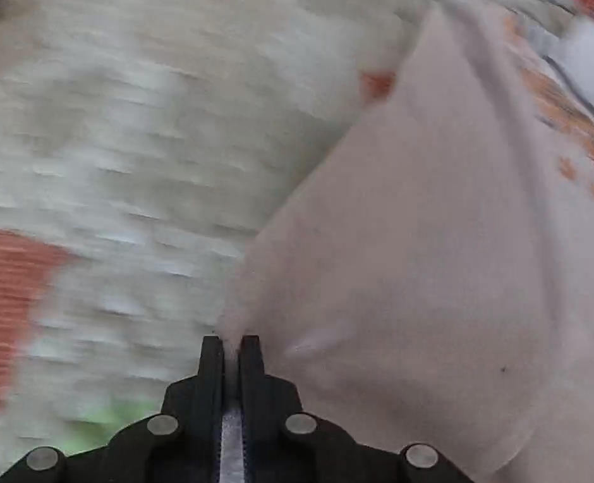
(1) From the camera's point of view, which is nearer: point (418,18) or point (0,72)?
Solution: Point (0,72) is the nearer one.
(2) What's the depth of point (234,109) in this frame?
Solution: 19.5 centimetres or so.
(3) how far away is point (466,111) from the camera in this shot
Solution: Somewhere near 19.3 centimetres.
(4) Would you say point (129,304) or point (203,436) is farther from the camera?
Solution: Point (129,304) is deeper.
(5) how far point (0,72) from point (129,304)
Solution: Around 20.0 centimetres, point to point.
